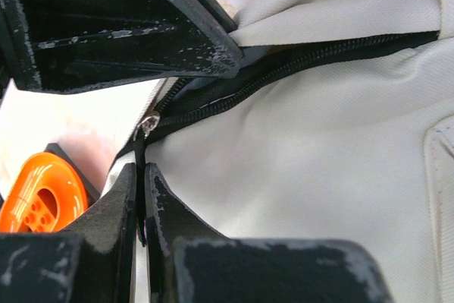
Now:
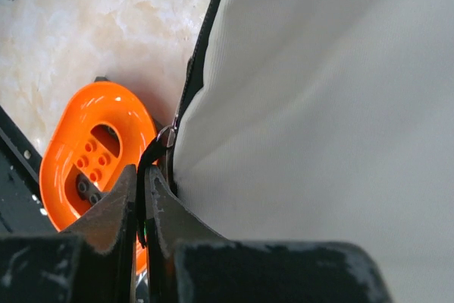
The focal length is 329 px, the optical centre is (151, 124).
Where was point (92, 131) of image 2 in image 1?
[38, 193]
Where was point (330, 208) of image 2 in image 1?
hidden
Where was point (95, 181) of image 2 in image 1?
hidden
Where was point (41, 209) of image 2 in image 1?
hidden
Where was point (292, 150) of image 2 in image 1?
hidden
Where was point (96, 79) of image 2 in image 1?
[48, 146]
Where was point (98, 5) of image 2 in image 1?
hidden
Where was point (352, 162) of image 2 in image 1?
hidden
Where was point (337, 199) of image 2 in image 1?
hidden
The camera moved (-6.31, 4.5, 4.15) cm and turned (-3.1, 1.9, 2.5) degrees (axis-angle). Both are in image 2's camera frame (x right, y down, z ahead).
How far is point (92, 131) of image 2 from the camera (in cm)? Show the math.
Same point in image 1: (38, 193)
Lens distortion: small
With the camera's turn undone = (38, 193) rotated by (3.1, -1.9, -2.5) degrees = (30, 180)
Disparity in x = 30 - 92 = -62 px
Pixels from centre = 30 - 151 = -121 px
Depth = (focal length * move right - pixels from centre * move ahead) / disparity = (329 * (-6.31) - (-121) * 4.15) / (-62) = (-2075.99 - (-502.15)) / (-62) = -1573.84 / (-62) = 25.4 cm
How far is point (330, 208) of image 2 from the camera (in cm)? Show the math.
Same point in image 1: hidden, so can't triangulate
Depth ~ 19.4 cm
